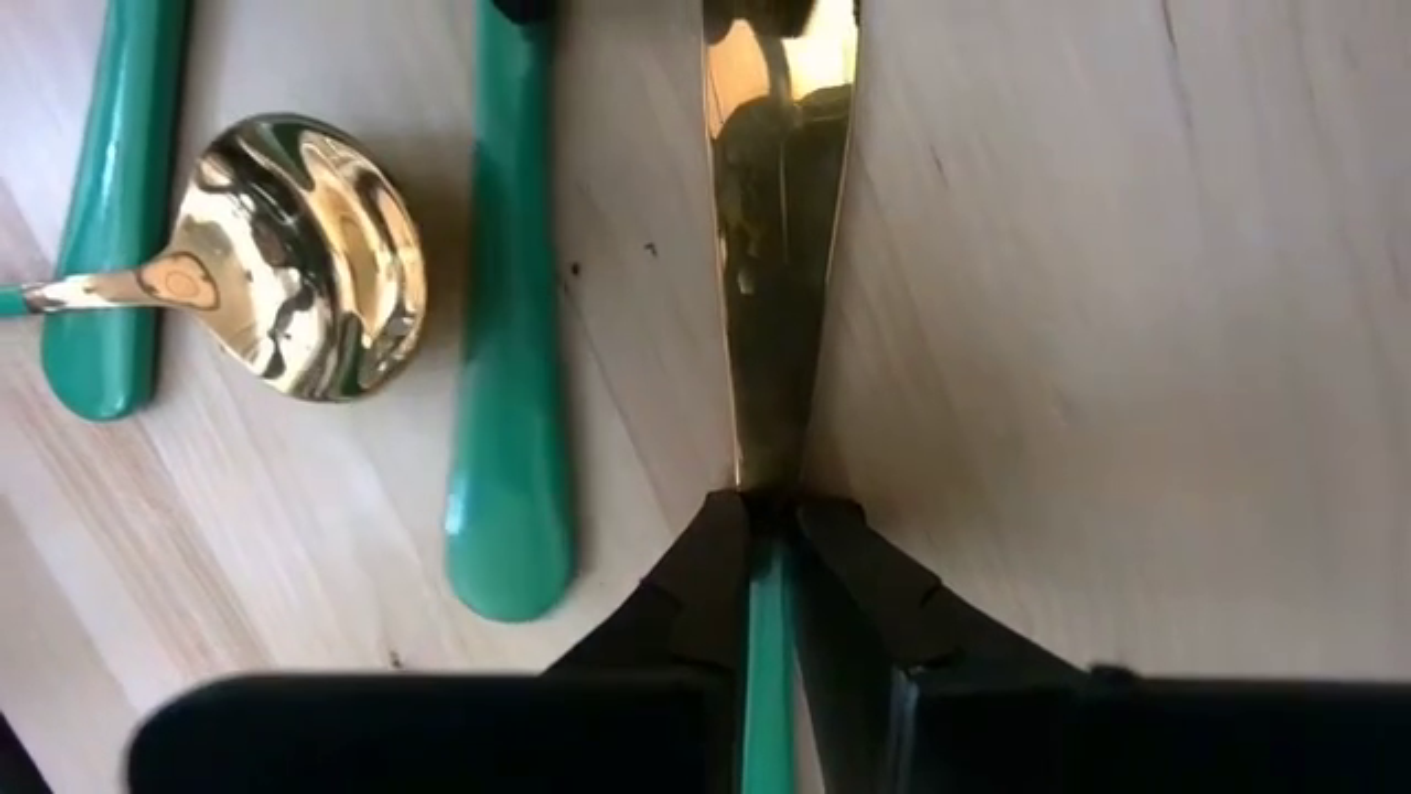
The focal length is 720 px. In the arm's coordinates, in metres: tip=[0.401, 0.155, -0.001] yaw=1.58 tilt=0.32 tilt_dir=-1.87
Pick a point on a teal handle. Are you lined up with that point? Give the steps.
Teal handle: pixel (768, 662)
Spot straight below the gripper: (775, 507)
Gap right in the image ~ 0.001 m
Gap up in the image ~ -0.024 m
Image right, in the arm's axes = (cos(yaw), sin(yaw)) = (cos(1.58), sin(1.58)) = (-0.009, 1.000)
Image up, in the arm's axes = (-sin(yaw), cos(yaw)) = (-1.000, -0.009)
Move = gap right * image right + gap up * image up = 0.001 * (-0.009, 1.000) + (-0.024) * (-1.000, -0.009) = (0.024, 0.001) m
New position = tip + move = (0.401, 0.155) + (0.024, 0.001) = (0.425, 0.156) m
Distance to move = sqrt(0.024**2 + 0.001**2) = 0.024 m
Lined up (within 0.02 m)? 0.024 >= 0.02, so no
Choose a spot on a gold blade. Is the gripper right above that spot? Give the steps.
Gold blade: pixel (774, 243)
Spot straight below the gripper: (775, 507)
Gap right in the image ~ -0.001 m
Gap up in the image ~ 0.040 m
Image right, in the arm's axes = (cos(yaw), sin(yaw)) = (cos(1.58), sin(1.58)) = (-0.009, 1.000)
Image up, in the arm's axes = (-sin(yaw), cos(yaw)) = (-1.000, -0.009)
Move = gap right * image right + gap up * image up = -0.001 * (-0.009, 1.000) + 0.040 * (-1.000, -0.009) = (-0.040, -0.001) m
New position = tip + move = (0.401, 0.155) + (-0.040, -0.001) = (0.361, 0.154) m
Distance to move = sqrt((-0.040)**2 + (-0.001)**2) = 0.040 m
Lined up (within 0.02 m)? 0.040 >= 0.02, so no
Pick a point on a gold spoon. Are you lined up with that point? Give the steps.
Gold spoon: pixel (298, 252)
Spot straight below the gripper: (775, 507)
Gap right in the image ~ -0.060 m
Gap up in the image ~ 0.040 m
Image right, in the arm's axes = (cos(yaw), sin(yaw)) = (cos(1.58), sin(1.58)) = (-0.009, 1.000)
Image up, in the arm's axes = (-sin(yaw), cos(yaw)) = (-1.000, -0.009)
Move = gap right * image right + gap up * image up = -0.060 * (-0.009, 1.000) + 0.040 * (-1.000, -0.009) = (-0.039, -0.060) m
New position = tip + move = (0.401, 0.155) + (-0.039, -0.060) = (0.362, 0.095) m
Distance to move = sqrt((-0.039)**2 + (-0.060)**2) = 0.072 m
Lined up (within 0.02 m)? 0.072 >= 0.02, so no
